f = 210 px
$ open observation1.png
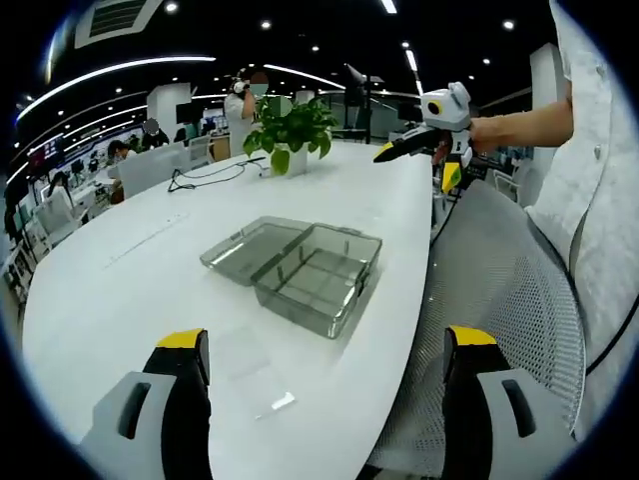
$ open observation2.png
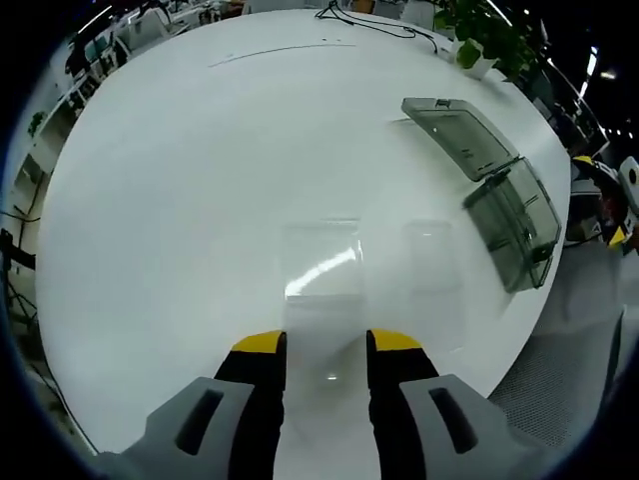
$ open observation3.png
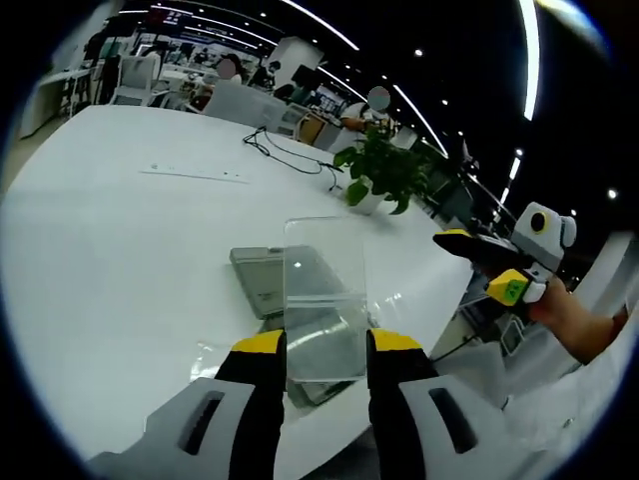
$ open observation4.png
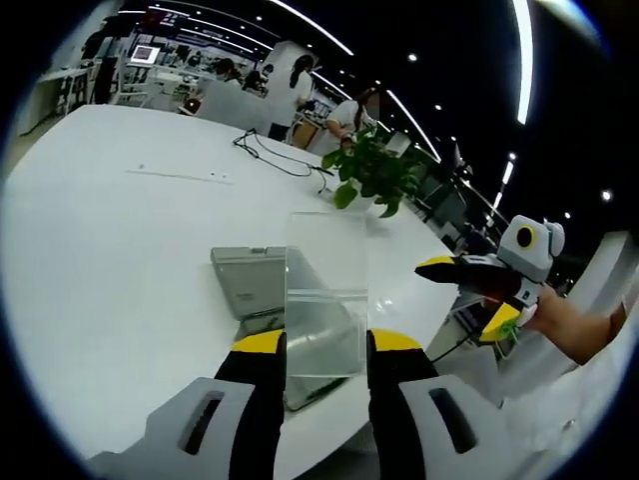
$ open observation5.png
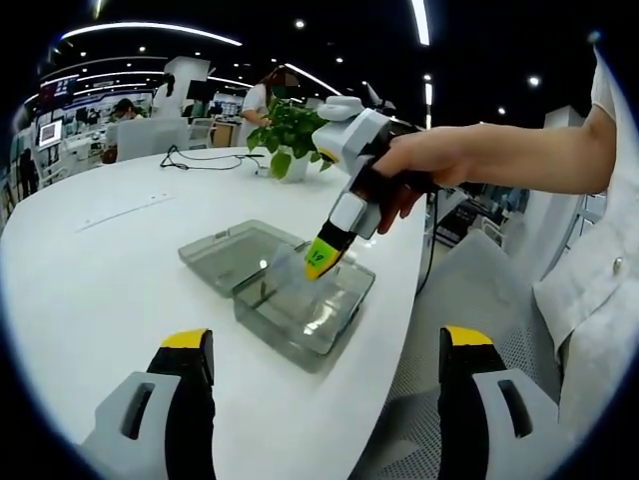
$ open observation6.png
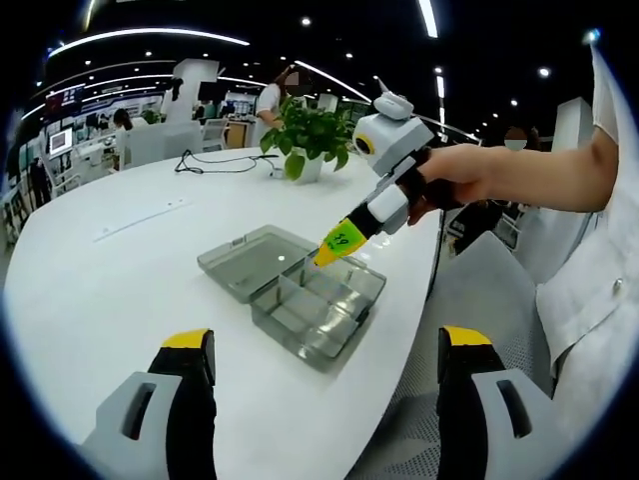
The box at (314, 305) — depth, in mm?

About 287 mm from the camera.

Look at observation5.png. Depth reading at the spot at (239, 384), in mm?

Roughly 151 mm from the viewpoint.

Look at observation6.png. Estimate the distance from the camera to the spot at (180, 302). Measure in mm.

228 mm.

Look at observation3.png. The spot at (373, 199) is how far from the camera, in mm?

Depth: 732 mm.

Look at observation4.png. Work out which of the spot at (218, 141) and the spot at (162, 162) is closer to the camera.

The spot at (162, 162) is closer.

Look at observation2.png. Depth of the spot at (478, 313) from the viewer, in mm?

The spot at (478, 313) sits about 143 mm away.

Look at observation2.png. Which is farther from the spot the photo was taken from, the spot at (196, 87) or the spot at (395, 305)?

It would be the spot at (196, 87).

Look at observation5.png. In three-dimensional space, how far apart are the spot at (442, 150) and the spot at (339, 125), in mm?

Approximately 104 mm.

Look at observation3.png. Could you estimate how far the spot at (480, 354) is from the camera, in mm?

274 mm.

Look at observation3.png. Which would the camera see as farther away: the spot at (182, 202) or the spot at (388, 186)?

My answer is the spot at (388, 186).

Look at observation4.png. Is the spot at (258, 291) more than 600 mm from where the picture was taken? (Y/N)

N

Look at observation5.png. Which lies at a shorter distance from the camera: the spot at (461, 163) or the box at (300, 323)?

the spot at (461, 163)

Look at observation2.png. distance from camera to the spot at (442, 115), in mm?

195 mm.

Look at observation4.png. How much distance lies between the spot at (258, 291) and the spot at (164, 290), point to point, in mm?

The distance is about 133 mm.

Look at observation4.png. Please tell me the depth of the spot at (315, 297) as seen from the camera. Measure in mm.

Around 124 mm.

